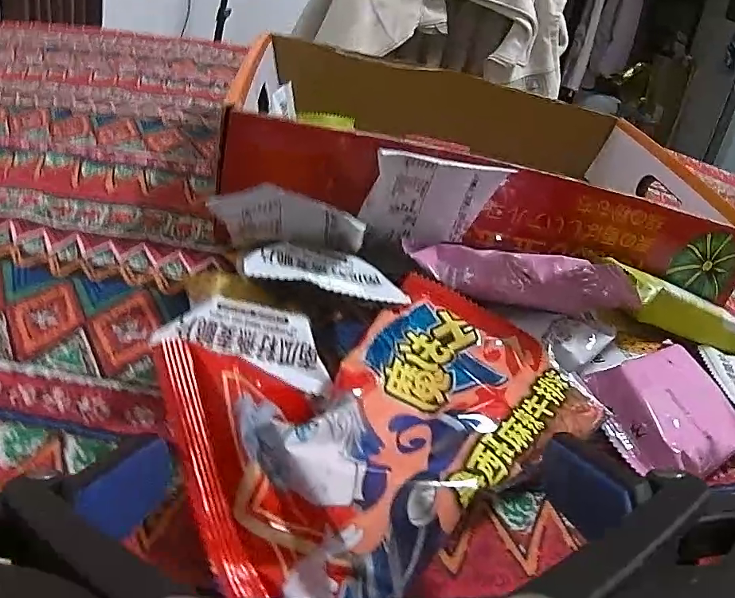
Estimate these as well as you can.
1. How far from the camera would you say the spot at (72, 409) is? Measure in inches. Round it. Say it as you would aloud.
Seven inches
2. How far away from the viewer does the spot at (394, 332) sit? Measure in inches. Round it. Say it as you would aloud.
Eight inches
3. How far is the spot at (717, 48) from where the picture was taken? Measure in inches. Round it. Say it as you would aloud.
One hundred twenty-six inches
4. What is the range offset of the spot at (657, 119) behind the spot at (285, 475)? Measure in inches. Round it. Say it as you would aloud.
One hundred thirty-nine inches
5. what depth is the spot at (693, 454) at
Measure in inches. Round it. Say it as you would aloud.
Eight inches
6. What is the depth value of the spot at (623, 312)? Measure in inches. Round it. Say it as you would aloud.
Eleven inches
